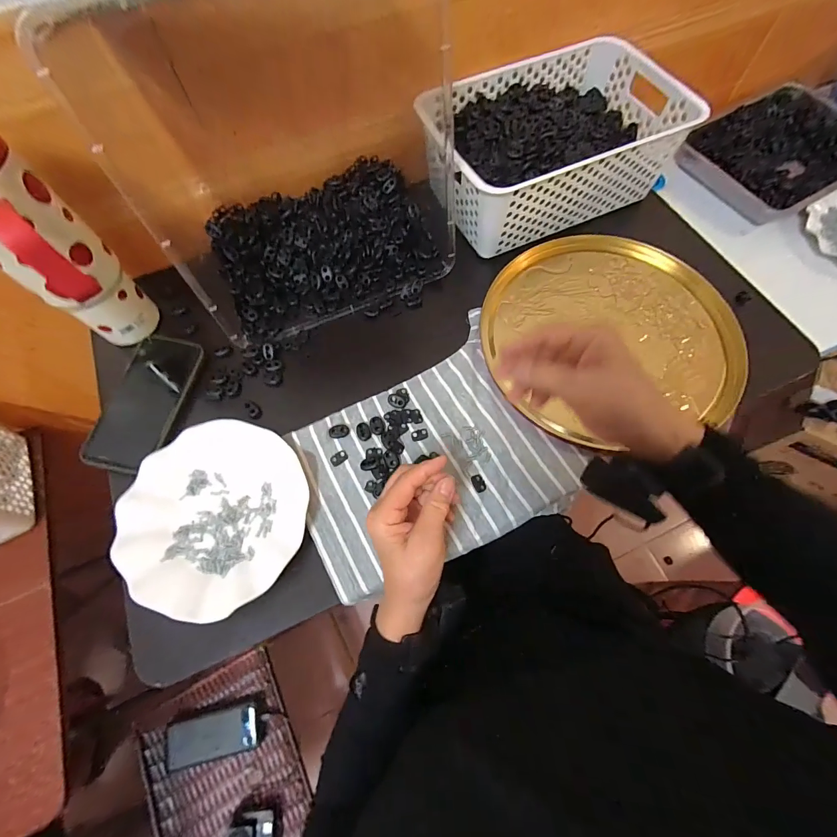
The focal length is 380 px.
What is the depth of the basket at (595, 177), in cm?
51.3
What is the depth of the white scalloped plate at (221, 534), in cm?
38.3
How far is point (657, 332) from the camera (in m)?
0.453
